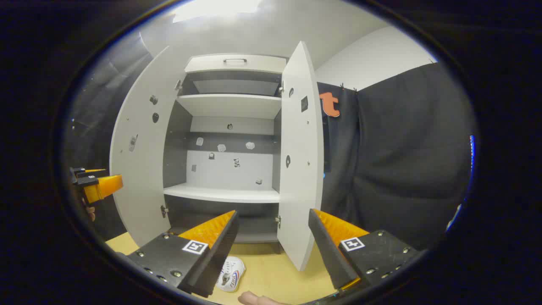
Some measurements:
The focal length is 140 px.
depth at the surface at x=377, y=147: 82 cm
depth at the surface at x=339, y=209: 102 cm
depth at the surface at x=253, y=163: 75 cm
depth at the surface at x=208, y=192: 51 cm
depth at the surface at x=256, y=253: 46 cm
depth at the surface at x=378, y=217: 68 cm
